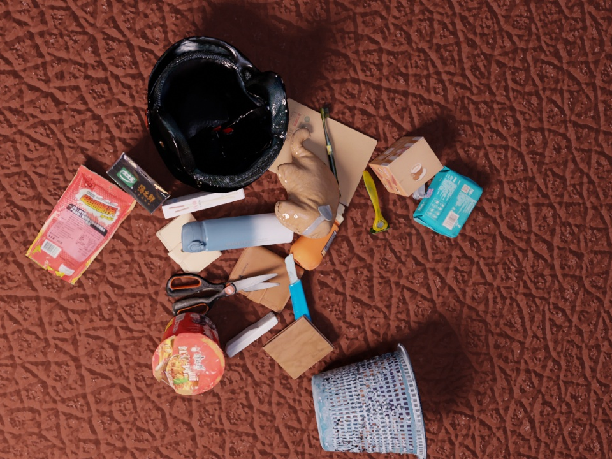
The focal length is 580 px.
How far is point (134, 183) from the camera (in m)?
1.07
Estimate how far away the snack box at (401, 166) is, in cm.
116.6
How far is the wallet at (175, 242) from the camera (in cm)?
117.0
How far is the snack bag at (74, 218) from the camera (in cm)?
112.3
